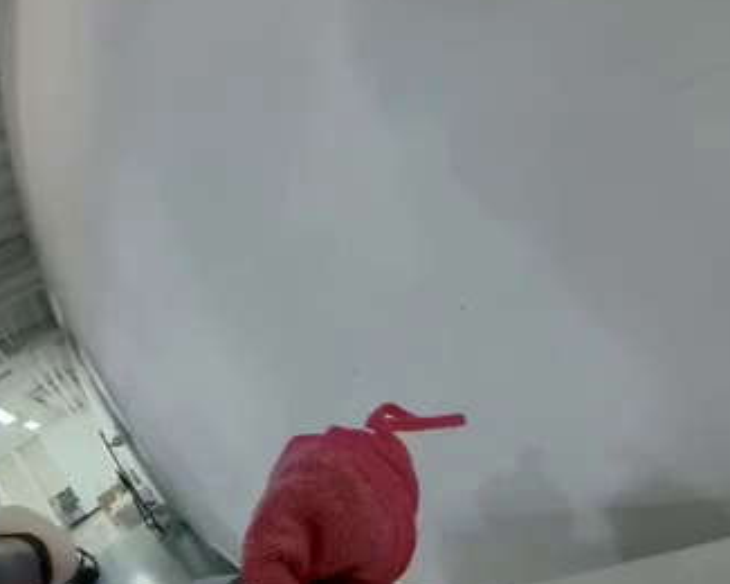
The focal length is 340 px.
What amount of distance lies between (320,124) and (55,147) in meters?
0.837

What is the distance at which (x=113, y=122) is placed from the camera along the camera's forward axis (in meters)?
0.413

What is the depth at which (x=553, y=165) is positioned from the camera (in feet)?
0.550

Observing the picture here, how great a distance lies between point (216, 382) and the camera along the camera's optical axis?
0.497 meters

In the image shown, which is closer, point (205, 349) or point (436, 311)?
point (436, 311)

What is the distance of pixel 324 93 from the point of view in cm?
22.6

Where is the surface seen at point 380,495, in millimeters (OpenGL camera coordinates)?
(7, -63, -94)

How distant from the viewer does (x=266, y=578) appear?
0.067 metres

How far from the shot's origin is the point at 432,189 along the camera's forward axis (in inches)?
8.21

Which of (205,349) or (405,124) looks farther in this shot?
(205,349)

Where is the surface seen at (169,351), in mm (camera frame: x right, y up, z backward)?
(-380, -100, -586)

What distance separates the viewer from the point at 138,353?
75.5 cm

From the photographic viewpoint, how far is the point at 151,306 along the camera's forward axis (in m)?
0.563

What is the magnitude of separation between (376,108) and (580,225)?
13.0 cm

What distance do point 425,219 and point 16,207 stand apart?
2.386 meters

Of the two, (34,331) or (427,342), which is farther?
(34,331)

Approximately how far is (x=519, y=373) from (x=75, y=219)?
1.010 m

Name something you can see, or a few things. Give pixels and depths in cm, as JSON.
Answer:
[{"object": "cloth", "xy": [333, 517], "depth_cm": 8.5}]
